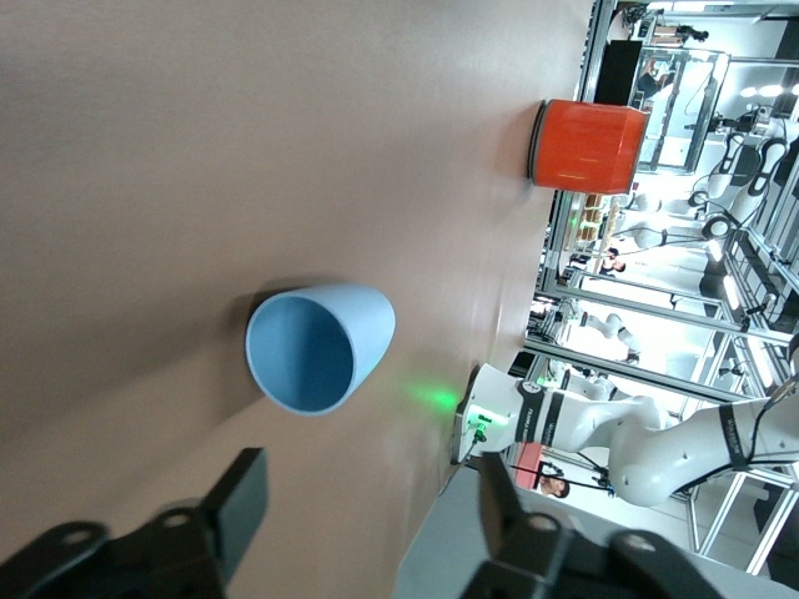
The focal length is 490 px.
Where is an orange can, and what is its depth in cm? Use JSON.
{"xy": [587, 146], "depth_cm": 95.1}
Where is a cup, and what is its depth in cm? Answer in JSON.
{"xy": [318, 348], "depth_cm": 36.8}
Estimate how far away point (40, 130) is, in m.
0.176
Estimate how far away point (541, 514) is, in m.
0.115
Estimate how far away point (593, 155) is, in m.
0.951
